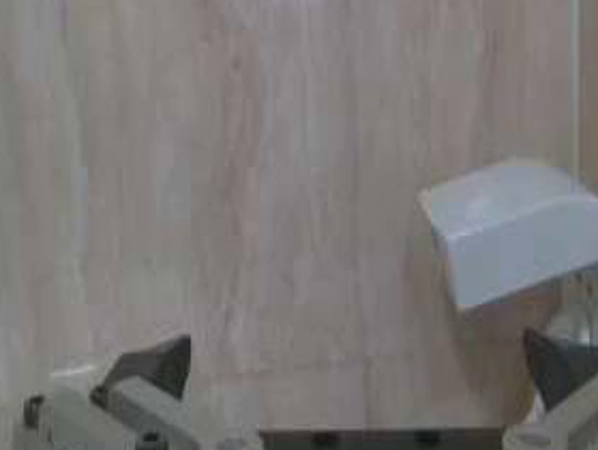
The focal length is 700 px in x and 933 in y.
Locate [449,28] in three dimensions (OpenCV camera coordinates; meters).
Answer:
(0.103, -0.101, 0.460)

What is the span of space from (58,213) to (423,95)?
0.255 meters

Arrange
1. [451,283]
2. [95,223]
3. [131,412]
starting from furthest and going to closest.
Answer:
[95,223] > [451,283] > [131,412]

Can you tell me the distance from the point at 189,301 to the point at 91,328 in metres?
0.069

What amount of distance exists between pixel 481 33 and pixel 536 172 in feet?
0.284

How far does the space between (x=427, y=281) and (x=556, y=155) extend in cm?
11.7

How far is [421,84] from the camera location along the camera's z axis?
0.466 metres

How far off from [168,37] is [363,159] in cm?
14.5

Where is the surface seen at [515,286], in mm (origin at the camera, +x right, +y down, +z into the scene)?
(122, 25, 383)

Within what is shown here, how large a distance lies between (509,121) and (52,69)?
0.312 meters

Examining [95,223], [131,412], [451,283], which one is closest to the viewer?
[131,412]

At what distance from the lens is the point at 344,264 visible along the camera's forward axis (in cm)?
48.3

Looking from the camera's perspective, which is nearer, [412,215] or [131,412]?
[131,412]

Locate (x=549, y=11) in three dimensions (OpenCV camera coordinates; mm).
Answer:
(175, -112, 463)

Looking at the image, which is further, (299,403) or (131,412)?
(299,403)

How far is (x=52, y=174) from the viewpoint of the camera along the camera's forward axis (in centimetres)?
46.6

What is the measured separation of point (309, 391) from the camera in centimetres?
49.3

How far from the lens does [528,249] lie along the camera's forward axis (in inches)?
15.01

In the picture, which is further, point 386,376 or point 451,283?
point 386,376

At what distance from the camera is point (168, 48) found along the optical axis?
454 millimetres

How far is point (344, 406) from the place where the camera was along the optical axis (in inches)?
19.44

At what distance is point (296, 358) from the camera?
0.490m

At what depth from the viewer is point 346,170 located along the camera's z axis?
47.3 centimetres
